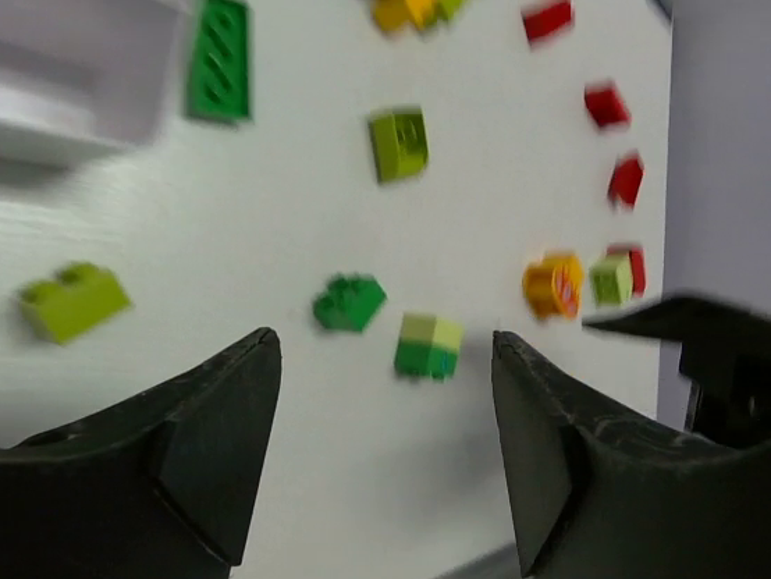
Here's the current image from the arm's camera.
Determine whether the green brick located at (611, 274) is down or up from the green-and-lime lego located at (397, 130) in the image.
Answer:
Down.
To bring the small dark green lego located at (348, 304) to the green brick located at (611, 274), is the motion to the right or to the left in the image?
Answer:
Right.
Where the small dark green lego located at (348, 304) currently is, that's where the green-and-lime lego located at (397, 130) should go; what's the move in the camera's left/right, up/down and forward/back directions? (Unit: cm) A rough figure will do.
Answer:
Left by 3 cm, down by 11 cm, back by 4 cm.
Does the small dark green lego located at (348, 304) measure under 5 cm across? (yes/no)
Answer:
Yes.
